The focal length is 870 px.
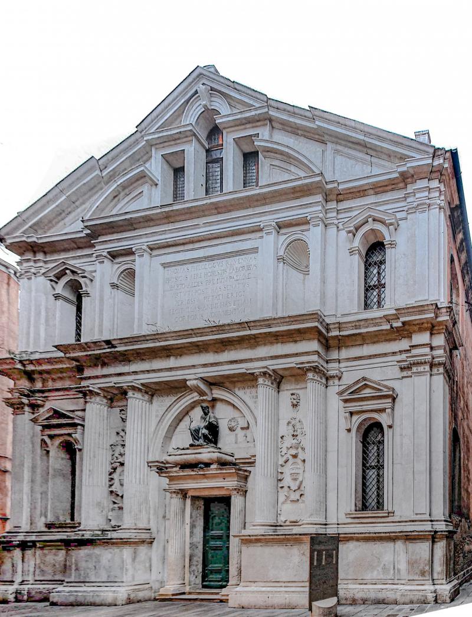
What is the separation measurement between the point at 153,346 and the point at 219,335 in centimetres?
179

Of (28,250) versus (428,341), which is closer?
(428,341)

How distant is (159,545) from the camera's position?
2117 centimetres

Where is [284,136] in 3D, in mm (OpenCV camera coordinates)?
(1252, -4415, 22312)

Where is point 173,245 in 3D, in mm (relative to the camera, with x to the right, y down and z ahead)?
(-1657, -1664, 22875)

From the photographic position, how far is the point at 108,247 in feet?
77.3

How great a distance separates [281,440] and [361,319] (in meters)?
3.38

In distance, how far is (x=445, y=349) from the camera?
63.8 ft

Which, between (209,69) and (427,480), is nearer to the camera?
(427,480)

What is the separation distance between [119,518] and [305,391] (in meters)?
5.83

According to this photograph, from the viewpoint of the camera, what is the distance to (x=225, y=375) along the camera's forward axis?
20859 mm

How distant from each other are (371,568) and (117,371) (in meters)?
7.98

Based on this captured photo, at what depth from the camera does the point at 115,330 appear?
75.5 ft

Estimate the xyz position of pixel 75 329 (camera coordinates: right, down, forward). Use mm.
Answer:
(-4578, 607, 24797)

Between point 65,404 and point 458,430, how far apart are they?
34.4ft

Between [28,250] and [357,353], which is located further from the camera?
[28,250]

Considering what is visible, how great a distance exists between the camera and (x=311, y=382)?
19891mm

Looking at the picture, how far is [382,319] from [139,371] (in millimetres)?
6246

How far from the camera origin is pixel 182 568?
821 inches

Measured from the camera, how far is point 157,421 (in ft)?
72.5

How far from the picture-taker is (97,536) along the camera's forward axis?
68.3ft
